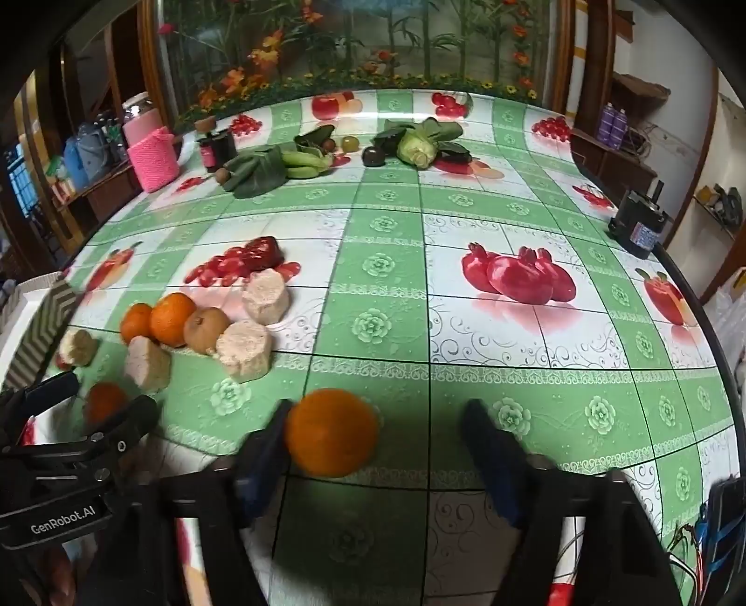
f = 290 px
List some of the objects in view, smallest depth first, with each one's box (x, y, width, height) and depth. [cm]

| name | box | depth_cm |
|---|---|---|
| orange fruit | [285, 388, 94, 90] | 9.0 |
| beige cylindrical food piece | [125, 336, 46, 56] | 11.9 |
| beige cylindrical food piece | [214, 319, 57, 64] | 12.6 |
| orange fruit | [120, 303, 32, 42] | 13.1 |
| orange fruit | [150, 292, 47, 56] | 13.2 |
| beige cylindrical food piece | [242, 269, 48, 56] | 14.4 |
| green leafy vegetable | [223, 145, 64, 54] | 25.8 |

